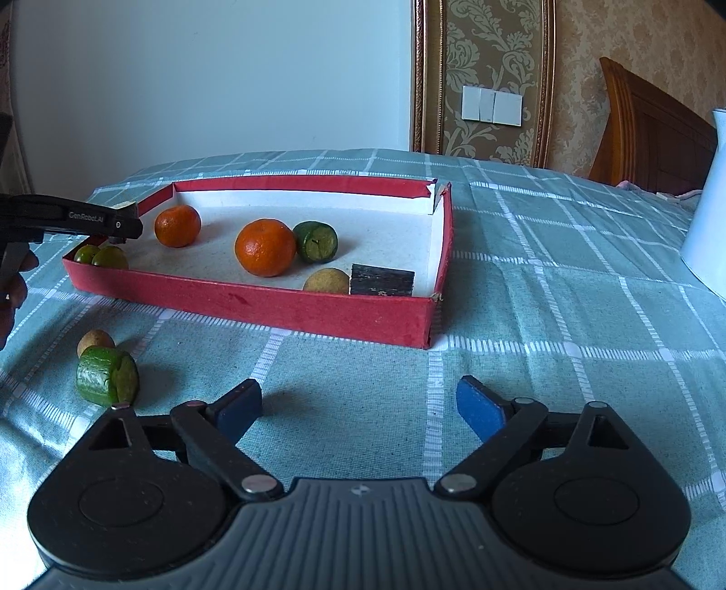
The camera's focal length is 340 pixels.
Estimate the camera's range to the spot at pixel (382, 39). Approximately 66.4 centimetres.
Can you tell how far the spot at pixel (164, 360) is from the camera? Approximately 17.7 centimetres.
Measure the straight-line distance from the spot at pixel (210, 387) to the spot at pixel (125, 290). Approximately 12.3 centimetres.
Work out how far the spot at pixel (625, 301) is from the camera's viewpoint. Approximately 22.0 centimetres.
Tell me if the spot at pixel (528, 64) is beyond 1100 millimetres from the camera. No.
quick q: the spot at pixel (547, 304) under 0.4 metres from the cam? Yes.
